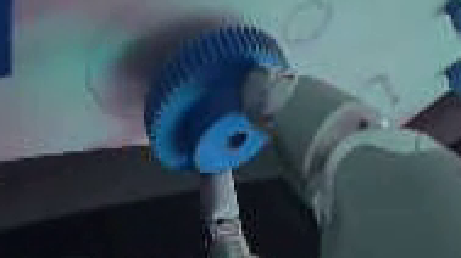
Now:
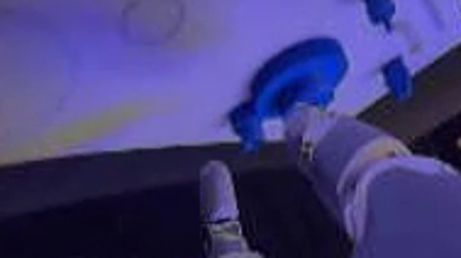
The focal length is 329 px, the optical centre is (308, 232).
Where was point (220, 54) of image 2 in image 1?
[339, 55]
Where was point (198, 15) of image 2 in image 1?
[337, 20]
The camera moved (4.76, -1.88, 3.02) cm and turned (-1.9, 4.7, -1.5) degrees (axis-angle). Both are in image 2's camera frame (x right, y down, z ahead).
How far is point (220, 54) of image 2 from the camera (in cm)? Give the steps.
Match in image 1: (339, 55)
Lens distortion: too large to triangulate
Estimated depth: about 14.5 cm
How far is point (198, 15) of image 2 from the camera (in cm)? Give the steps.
Match in image 1: (337, 20)
Lens distortion: too large to triangulate
Estimated depth: about 11.5 cm
